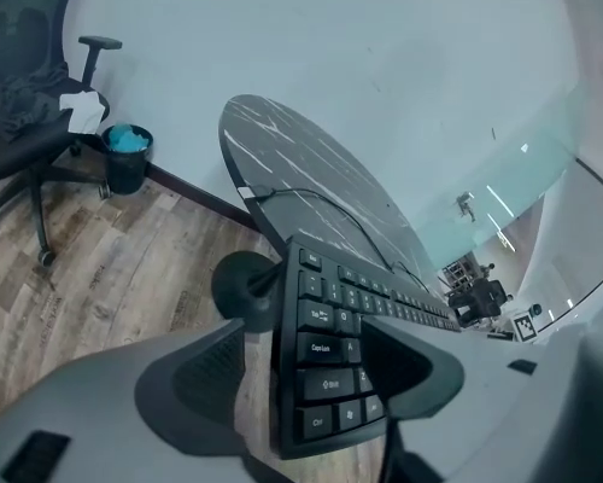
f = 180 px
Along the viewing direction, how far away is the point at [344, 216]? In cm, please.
Somewhere near 27.9 centimetres.

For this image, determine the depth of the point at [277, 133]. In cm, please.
Roughly 31.1 centimetres from the viewpoint.

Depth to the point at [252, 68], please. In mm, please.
The camera is 504 millimetres from the point at [252, 68].

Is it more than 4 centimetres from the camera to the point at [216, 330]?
Yes.

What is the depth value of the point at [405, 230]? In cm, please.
Looks like 57.6 centimetres.

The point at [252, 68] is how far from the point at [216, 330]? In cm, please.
That's roughly 81.8 centimetres.

